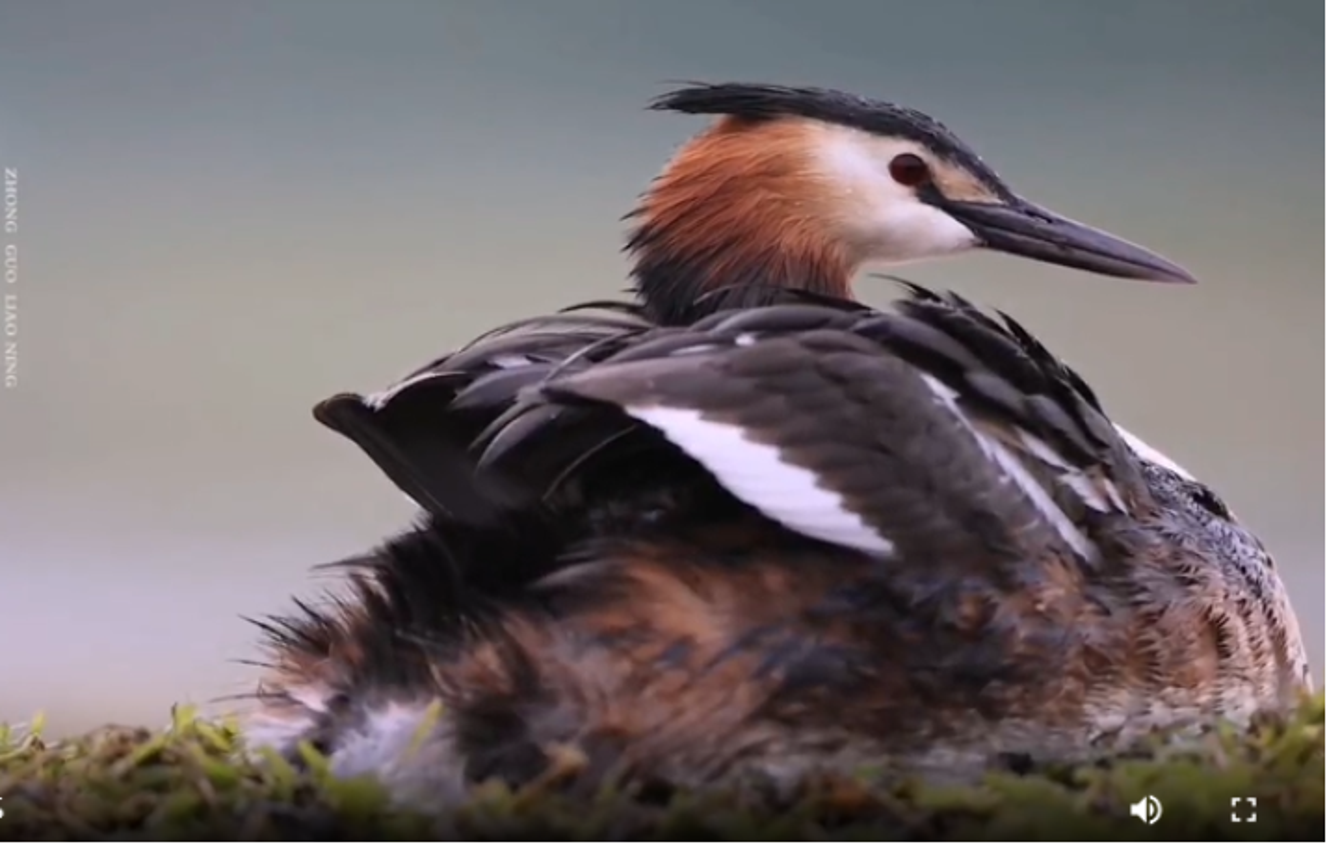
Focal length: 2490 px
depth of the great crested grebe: 48.0 cm
